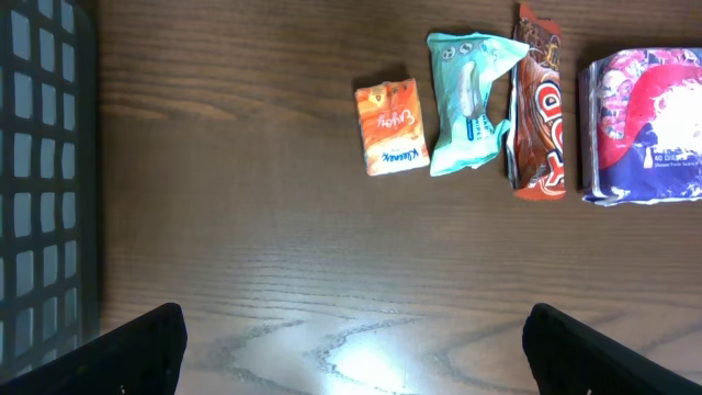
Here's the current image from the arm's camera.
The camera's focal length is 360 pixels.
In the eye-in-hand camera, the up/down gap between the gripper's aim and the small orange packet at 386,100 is 15mm up.
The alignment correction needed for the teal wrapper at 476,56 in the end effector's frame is 98mm right and 49mm up.
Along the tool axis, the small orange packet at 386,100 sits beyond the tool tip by 230mm.
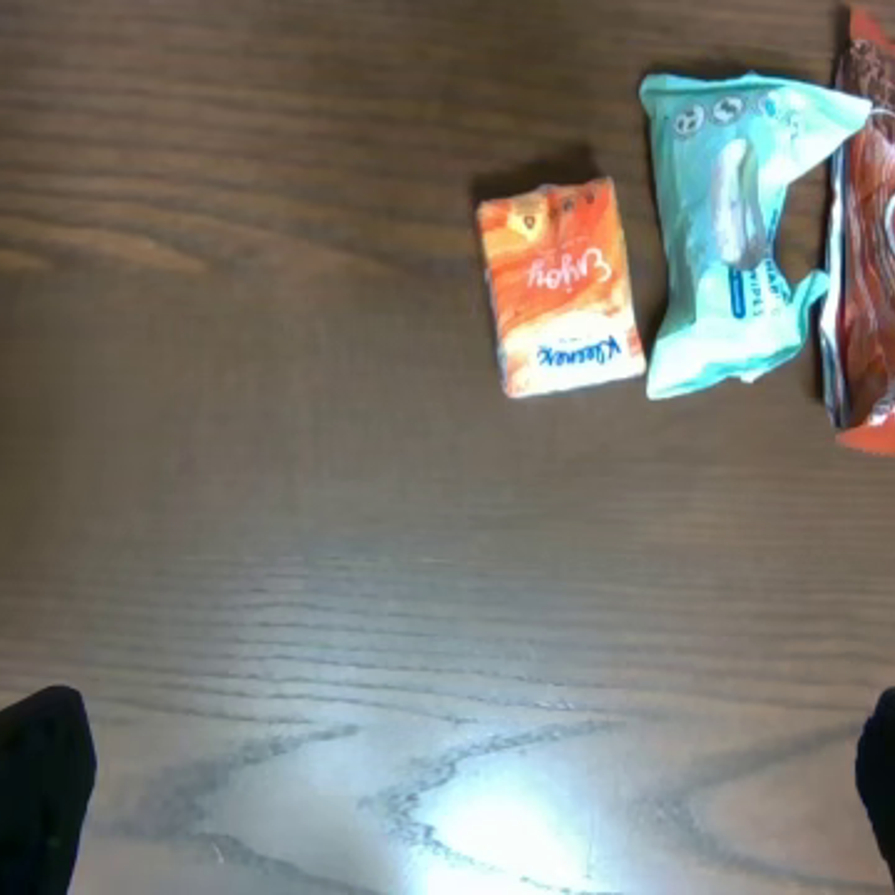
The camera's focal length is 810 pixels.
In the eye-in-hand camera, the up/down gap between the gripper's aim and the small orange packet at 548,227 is 15mm up.
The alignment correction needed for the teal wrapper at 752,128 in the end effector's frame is 98mm right and 49mm up.
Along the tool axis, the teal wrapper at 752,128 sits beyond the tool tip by 235mm.
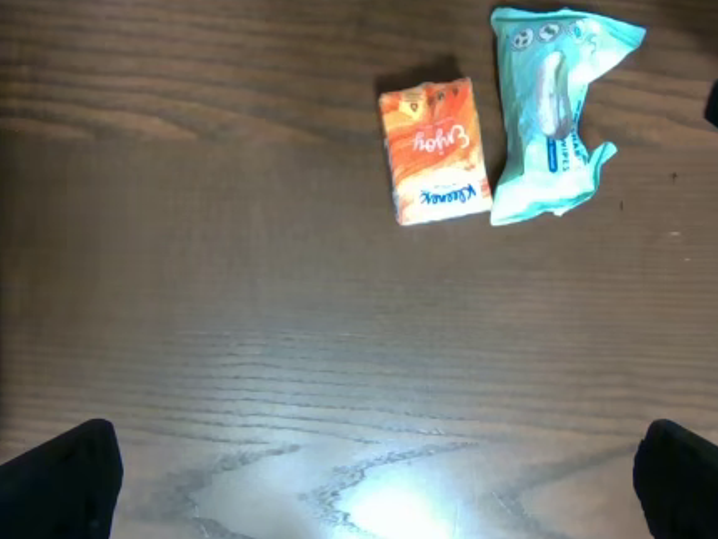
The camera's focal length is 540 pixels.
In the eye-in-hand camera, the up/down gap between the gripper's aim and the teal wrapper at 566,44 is 49mm up.
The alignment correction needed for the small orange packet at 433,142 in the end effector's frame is 30mm right and 0mm up.
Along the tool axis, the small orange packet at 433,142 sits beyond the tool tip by 219mm.
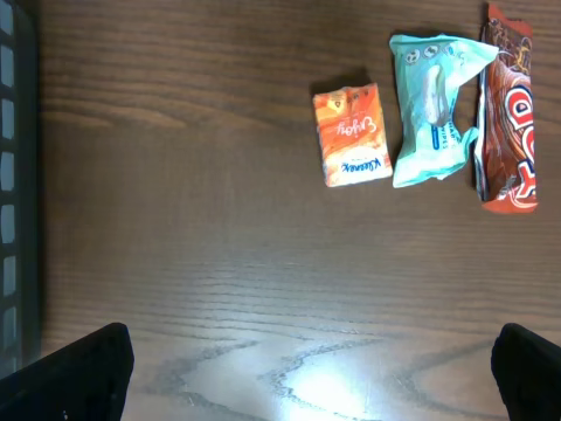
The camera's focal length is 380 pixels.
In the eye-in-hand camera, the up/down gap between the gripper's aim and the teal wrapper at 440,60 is 49mm up.
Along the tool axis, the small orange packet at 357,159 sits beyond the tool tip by 208mm.
